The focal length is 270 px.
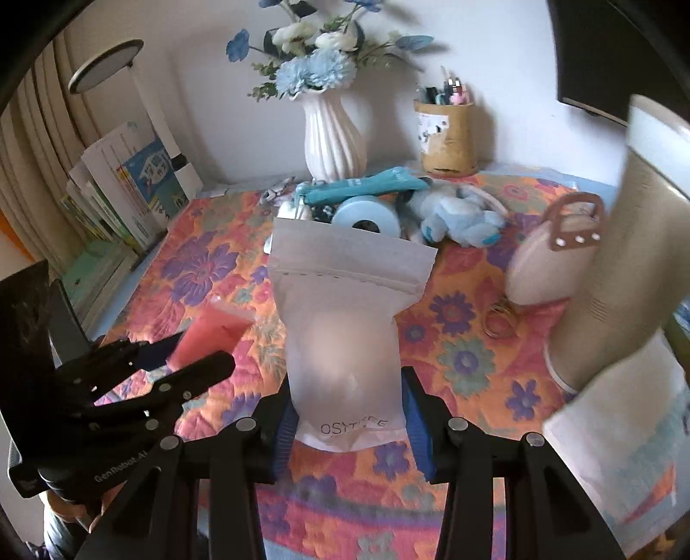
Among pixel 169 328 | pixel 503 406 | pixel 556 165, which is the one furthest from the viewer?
pixel 556 165

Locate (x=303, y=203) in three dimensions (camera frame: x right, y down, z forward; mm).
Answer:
(-41, -95, 231)

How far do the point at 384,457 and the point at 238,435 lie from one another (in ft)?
0.404

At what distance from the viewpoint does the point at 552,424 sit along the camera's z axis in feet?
0.376

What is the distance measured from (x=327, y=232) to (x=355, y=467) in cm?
14.9

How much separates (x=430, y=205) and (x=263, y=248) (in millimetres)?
216

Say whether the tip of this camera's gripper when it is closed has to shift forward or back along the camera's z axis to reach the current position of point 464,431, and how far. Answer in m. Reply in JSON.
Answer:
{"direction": "back", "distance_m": 0.059}

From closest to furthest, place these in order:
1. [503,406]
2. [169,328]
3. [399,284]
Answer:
[399,284] < [503,406] < [169,328]

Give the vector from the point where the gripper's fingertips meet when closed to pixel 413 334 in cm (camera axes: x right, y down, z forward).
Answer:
(5.2, -1.3, 8.3)

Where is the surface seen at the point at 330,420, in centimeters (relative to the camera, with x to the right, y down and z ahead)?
(-0.7, 4.4, 9.5)

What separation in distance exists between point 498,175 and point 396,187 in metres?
0.234

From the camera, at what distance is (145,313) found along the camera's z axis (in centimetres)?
31.5

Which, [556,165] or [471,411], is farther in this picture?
[556,165]

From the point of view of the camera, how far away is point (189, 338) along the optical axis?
0.148 m

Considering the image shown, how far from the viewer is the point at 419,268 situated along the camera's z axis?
0.421 feet

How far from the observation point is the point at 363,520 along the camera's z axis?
132 mm

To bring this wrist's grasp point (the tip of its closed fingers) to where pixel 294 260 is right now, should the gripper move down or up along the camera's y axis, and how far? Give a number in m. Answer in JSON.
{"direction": "up", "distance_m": 0.058}

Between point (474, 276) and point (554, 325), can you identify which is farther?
point (474, 276)

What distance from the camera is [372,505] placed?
138 millimetres

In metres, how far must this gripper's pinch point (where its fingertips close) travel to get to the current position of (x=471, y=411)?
0.099

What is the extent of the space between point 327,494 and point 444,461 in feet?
0.413

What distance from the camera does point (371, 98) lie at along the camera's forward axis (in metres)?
0.347

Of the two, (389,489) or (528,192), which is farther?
(528,192)

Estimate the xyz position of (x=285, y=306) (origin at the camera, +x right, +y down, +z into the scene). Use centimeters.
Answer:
(-2.9, 0.0, 12.0)

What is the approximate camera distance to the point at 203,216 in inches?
17.54

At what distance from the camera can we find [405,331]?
217 mm

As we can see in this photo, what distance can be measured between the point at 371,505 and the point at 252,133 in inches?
23.69
